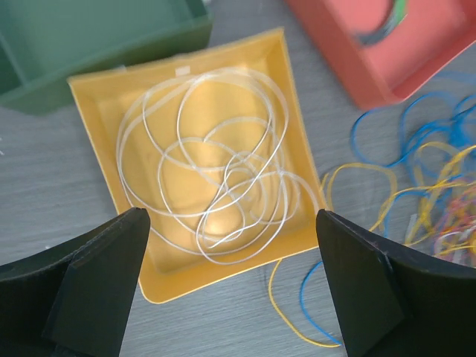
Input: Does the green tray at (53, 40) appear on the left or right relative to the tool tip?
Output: left
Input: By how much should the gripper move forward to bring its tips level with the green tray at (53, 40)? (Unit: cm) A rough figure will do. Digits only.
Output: 20
